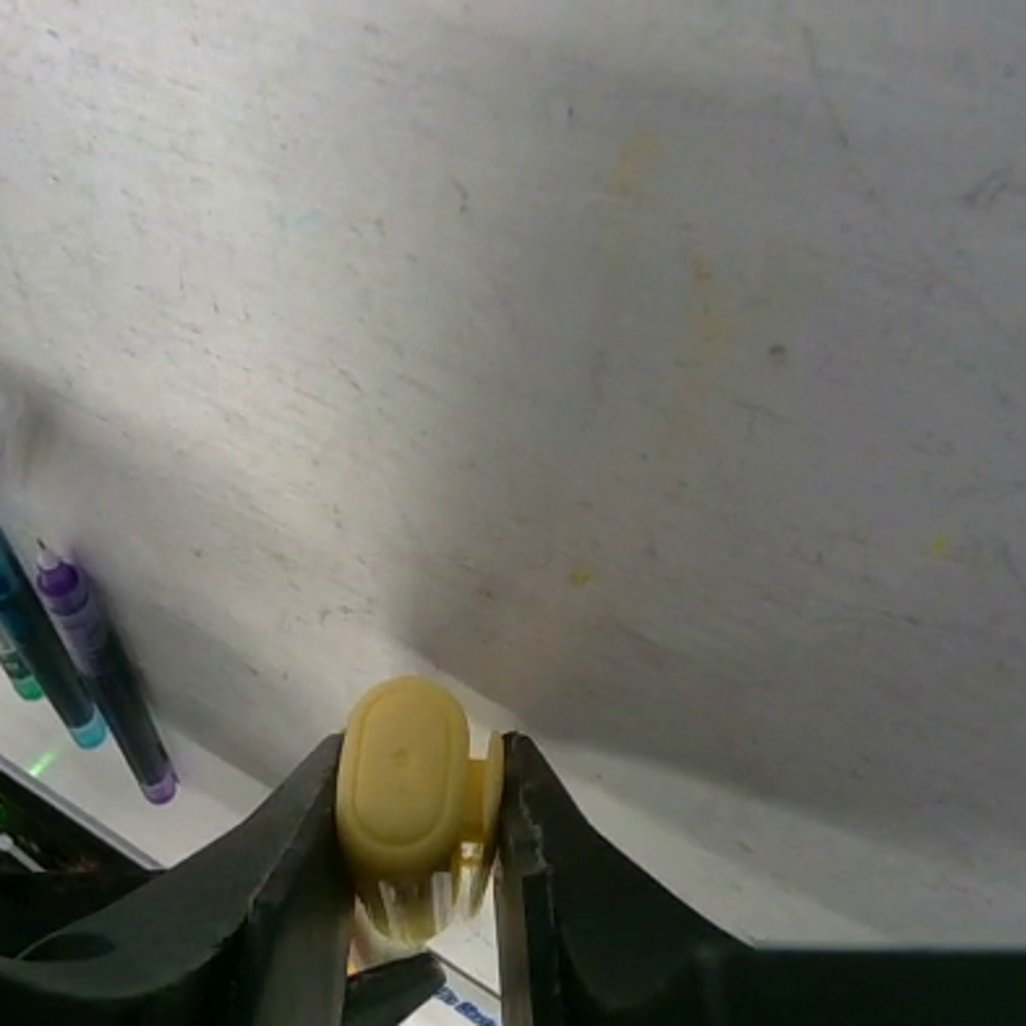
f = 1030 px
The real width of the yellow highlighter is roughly 2 cm.
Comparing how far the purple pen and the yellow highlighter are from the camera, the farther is the purple pen.
